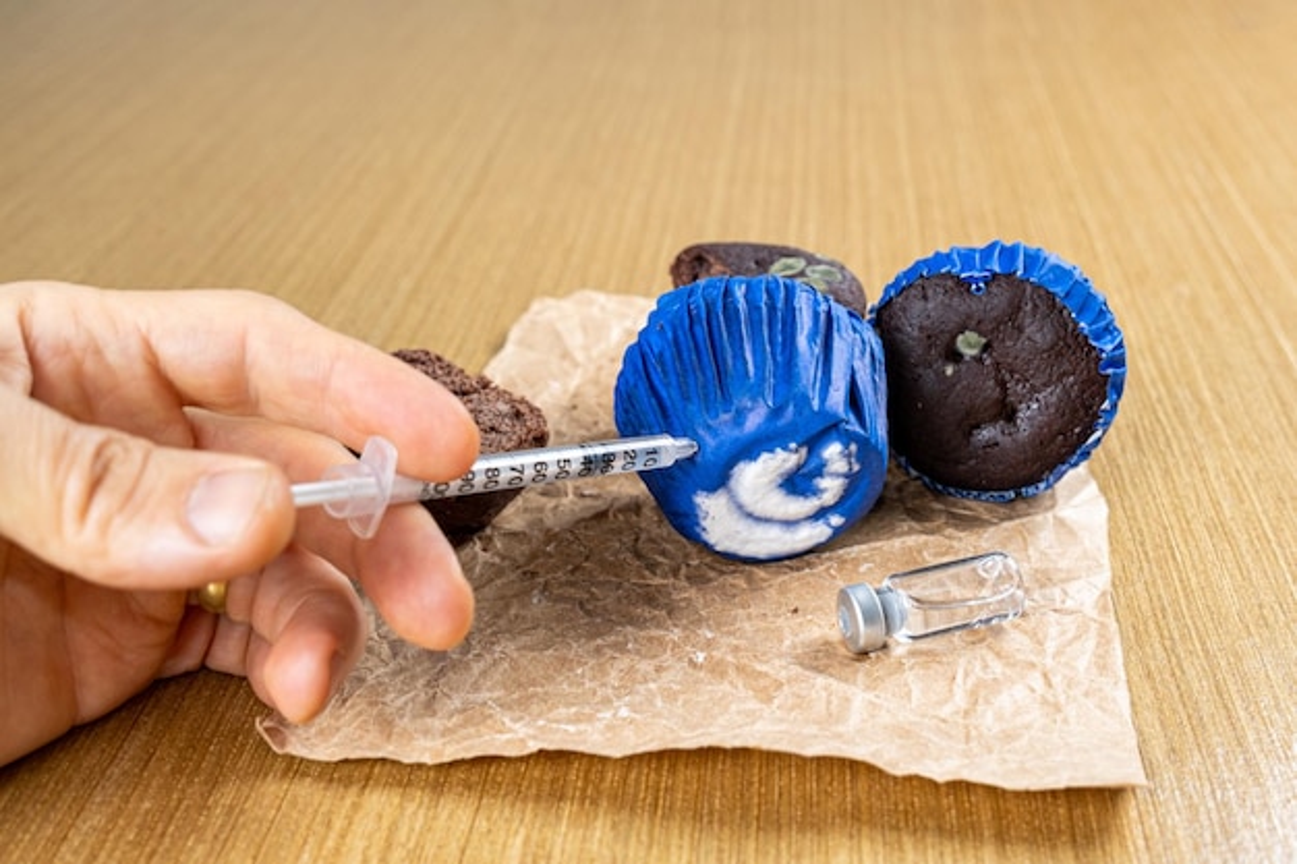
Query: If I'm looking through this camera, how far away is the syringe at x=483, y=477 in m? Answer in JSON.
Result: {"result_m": 0.427}
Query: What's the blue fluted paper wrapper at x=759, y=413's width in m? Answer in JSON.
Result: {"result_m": 0.059}
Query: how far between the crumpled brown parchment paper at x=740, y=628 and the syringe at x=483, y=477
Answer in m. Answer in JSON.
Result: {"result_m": 0.061}
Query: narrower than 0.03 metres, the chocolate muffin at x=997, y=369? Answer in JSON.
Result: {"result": false}
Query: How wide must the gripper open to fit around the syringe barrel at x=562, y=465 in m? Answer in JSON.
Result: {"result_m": 0.007}
